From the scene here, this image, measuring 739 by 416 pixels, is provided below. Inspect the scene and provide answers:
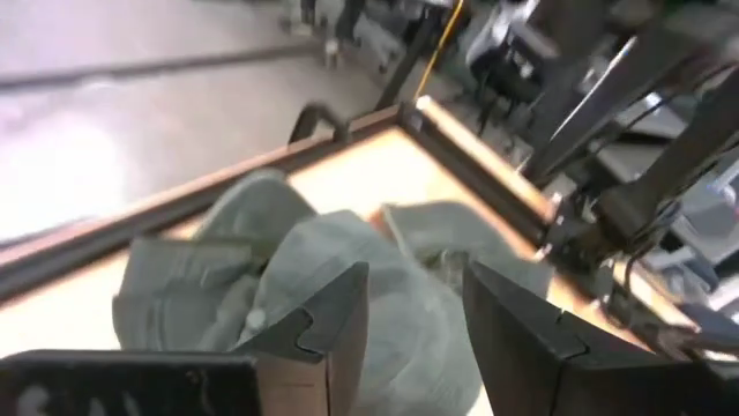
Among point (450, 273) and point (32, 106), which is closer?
point (450, 273)

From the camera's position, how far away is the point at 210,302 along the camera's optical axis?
27.7 cm

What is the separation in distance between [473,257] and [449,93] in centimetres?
263.3

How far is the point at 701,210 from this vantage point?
2.916 feet

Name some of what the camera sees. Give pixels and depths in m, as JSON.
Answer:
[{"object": "grey-green hat", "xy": [381, 266], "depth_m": 0.290}]

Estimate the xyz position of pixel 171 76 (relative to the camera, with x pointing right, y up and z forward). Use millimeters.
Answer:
(-939, 629, 1730)

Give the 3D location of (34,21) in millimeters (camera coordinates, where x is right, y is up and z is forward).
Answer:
(-1414, 794, 1549)

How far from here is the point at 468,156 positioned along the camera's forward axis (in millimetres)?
655

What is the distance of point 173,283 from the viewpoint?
10.02 inches

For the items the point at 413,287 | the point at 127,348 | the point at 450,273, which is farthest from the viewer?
the point at 450,273

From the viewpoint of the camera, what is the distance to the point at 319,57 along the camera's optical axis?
246.6 cm

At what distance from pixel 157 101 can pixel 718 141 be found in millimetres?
1819

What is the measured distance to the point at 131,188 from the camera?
1298 mm

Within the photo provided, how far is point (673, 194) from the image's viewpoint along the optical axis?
456 mm

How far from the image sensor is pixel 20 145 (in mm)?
1218

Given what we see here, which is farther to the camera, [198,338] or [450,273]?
[450,273]

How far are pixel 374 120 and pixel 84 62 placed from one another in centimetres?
162.6

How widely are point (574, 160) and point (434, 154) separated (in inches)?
20.38
